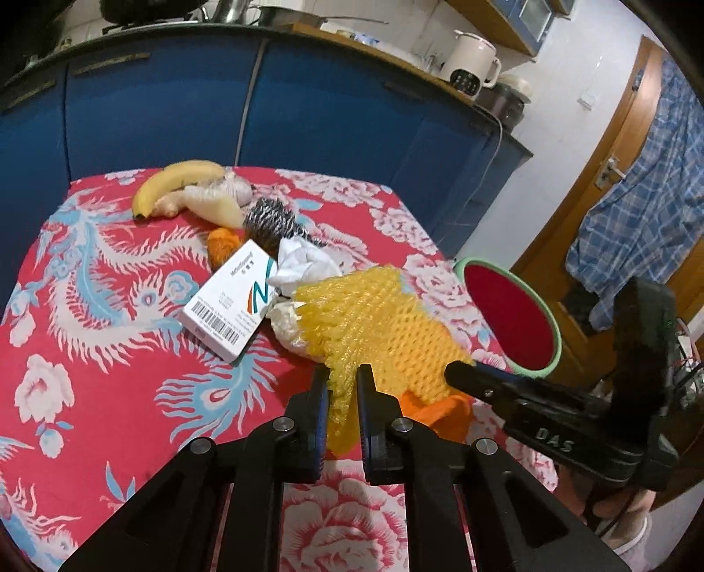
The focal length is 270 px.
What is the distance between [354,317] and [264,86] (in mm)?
516

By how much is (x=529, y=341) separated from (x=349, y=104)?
24.81 inches

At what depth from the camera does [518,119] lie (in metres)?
0.881

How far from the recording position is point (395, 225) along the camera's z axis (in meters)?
0.387

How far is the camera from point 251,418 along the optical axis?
15.7cm

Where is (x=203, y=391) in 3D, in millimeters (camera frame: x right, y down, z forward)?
(-95, 60, 156)

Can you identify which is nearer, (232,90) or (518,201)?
(232,90)

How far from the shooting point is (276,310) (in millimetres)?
178

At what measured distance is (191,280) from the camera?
0.210 m

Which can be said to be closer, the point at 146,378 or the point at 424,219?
the point at 146,378

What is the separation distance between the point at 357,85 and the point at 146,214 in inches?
20.00

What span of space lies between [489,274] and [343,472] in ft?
1.489

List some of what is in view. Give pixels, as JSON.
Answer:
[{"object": "red floral tablecloth", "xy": [88, 352]}]

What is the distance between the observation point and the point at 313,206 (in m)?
0.346

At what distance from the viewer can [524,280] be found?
109.4cm

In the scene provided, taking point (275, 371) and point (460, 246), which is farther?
point (460, 246)

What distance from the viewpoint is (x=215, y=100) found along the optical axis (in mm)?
355

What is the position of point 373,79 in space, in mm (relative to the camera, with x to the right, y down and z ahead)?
(62, -495, 456)
